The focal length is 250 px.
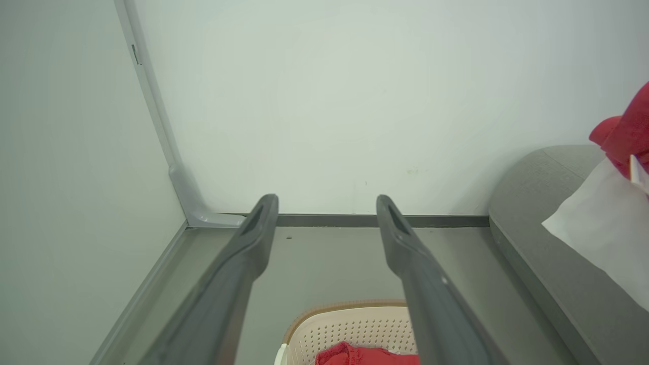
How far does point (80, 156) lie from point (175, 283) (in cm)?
35.7

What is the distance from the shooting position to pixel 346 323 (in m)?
0.445

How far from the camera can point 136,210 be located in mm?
485

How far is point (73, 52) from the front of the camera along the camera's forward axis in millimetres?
337

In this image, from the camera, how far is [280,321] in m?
0.536

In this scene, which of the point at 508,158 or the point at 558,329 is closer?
the point at 558,329

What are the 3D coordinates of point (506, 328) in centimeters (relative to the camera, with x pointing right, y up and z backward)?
(40.6, -30.5, -53.4)

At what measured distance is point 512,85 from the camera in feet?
1.756

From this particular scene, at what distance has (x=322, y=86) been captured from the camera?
0.533m

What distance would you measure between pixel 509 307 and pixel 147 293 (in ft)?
2.695

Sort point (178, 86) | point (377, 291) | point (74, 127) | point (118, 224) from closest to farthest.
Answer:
point (74, 127)
point (118, 224)
point (178, 86)
point (377, 291)

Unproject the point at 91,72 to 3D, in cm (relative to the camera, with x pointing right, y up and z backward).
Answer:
(-37.2, 19.3, -36.9)

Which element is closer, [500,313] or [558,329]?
[558,329]

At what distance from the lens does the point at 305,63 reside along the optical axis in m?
0.506

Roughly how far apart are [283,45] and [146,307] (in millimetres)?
616

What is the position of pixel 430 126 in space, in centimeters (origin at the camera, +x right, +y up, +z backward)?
(25.3, 16.1, -58.9)

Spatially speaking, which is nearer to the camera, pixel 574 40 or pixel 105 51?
pixel 105 51

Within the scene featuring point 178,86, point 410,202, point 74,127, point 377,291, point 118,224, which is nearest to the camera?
point 74,127

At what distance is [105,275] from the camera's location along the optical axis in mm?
411

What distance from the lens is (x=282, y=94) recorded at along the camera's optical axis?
540mm

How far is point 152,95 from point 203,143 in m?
0.143

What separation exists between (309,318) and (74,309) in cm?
36.3

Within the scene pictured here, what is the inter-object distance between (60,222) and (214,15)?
0.433m
